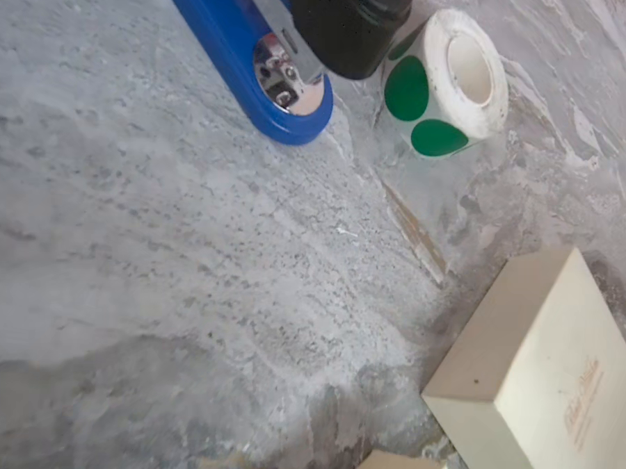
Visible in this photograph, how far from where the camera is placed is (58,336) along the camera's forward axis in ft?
0.411

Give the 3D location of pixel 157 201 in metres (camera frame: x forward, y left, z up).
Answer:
(0.146, 0.046, 0.009)

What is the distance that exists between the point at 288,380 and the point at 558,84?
0.254 m

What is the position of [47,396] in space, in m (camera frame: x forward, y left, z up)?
(0.121, 0.066, -0.039)

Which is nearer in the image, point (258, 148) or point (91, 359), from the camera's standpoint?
point (91, 359)

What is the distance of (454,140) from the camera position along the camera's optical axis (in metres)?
0.197

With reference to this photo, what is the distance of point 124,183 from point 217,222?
0.029 m

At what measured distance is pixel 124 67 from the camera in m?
0.150

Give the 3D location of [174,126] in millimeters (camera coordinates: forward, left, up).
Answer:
(154, 43, 31)

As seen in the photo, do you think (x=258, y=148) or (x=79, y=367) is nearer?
(x=79, y=367)

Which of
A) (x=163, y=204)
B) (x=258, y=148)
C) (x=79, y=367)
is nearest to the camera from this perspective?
(x=79, y=367)

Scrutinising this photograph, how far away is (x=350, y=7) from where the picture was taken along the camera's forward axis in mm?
124

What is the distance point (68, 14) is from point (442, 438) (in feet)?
0.622

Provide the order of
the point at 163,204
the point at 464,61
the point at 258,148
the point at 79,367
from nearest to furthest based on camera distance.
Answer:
the point at 79,367 < the point at 163,204 < the point at 258,148 < the point at 464,61

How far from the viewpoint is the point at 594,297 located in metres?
0.201

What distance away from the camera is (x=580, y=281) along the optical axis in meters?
0.197

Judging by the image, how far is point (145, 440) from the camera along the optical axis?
0.130 m

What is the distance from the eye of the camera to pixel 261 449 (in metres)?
0.145

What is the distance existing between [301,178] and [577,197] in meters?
0.199

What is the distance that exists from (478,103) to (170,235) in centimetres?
13.5

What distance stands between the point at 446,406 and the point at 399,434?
2.1cm

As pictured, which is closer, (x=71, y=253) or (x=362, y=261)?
(x=71, y=253)

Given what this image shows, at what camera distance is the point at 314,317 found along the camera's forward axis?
0.165 m
